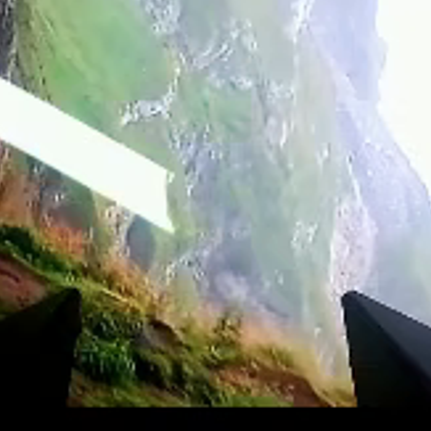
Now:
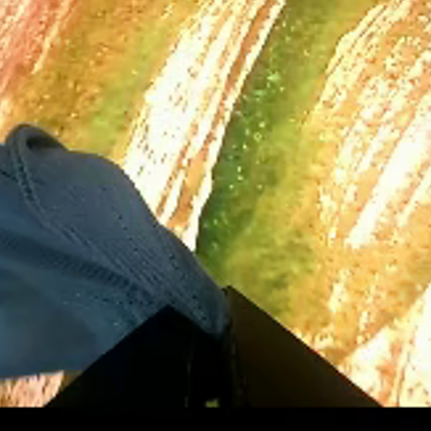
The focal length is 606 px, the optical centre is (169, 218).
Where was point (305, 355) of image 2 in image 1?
on the gripper
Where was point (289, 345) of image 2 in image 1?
on the gripper
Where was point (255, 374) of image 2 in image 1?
on the gripper
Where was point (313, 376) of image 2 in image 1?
on the gripper
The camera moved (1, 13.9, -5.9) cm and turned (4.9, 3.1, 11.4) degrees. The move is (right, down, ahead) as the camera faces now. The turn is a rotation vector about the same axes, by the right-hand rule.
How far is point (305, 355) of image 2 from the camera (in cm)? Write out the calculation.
Match in image 1: it moves with the camera, so can't triangulate
Estimated depth ~ 11.7 cm
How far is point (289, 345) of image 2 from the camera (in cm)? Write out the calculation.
Match in image 1: it moves with the camera, so can't triangulate
Estimated depth ~ 12.2 cm
